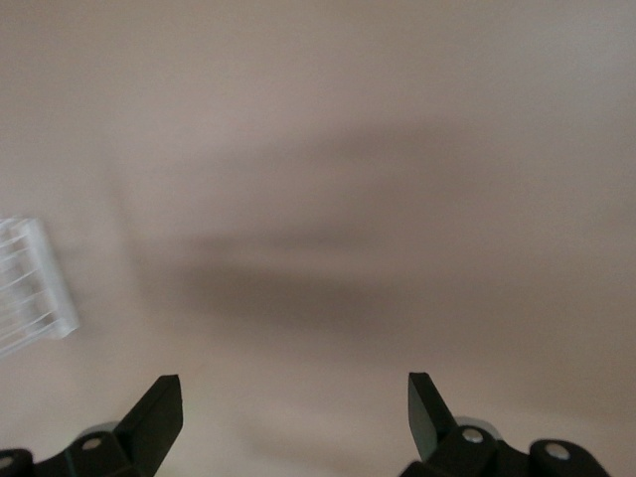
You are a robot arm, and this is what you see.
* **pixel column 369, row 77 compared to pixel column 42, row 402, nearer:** pixel column 369, row 77
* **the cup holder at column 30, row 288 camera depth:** 75.4 cm
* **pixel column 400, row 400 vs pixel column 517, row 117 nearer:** pixel column 517, row 117
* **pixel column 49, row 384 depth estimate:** 91.6 cm
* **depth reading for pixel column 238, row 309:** 58.4 cm
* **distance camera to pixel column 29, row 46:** 56.4 cm
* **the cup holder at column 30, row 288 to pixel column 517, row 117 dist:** 88.2 cm
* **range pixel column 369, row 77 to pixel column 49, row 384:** 101.5 cm
